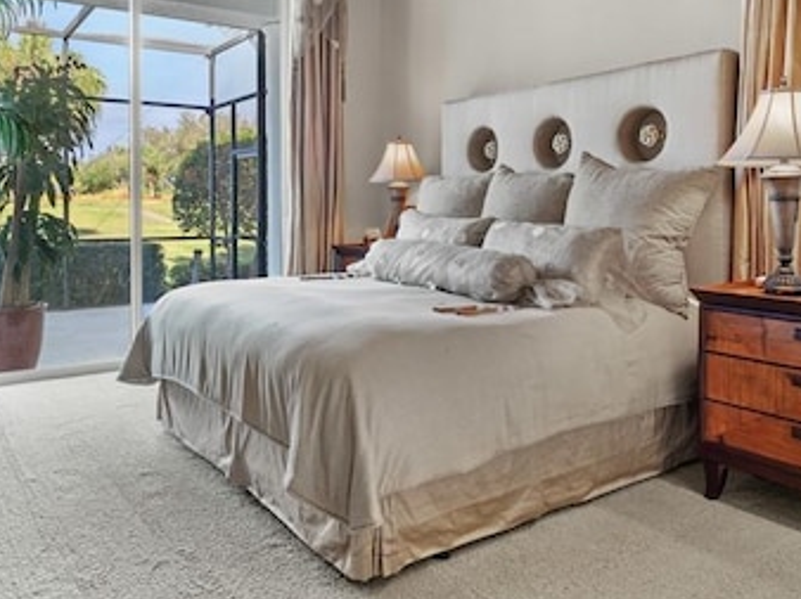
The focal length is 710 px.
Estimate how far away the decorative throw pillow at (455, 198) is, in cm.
377.9
